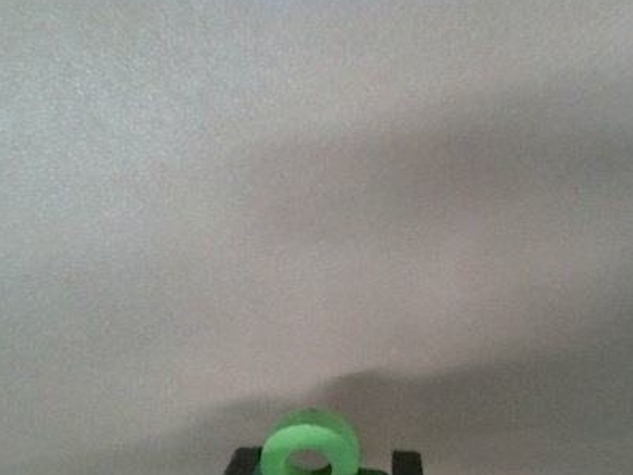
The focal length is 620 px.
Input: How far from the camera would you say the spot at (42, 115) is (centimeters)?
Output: 18.0cm
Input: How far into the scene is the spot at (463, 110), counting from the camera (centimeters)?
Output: 16.6cm
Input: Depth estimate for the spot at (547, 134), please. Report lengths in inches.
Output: 6.5in
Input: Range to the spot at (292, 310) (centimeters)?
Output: 18.1cm
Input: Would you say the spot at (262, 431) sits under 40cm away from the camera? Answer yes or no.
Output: yes
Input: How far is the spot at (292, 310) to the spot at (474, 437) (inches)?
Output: 2.7in
